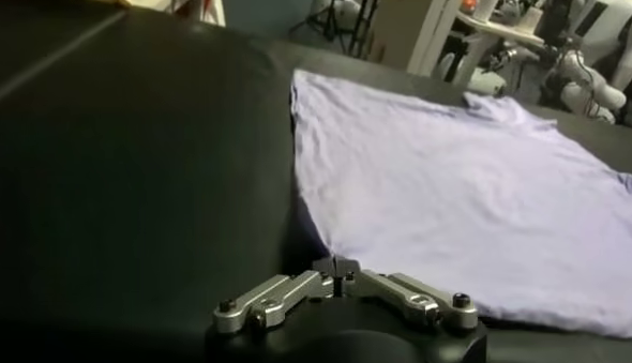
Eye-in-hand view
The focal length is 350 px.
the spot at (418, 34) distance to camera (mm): 1342
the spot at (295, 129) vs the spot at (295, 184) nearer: spot at (295, 184)
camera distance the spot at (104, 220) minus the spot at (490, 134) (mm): -239
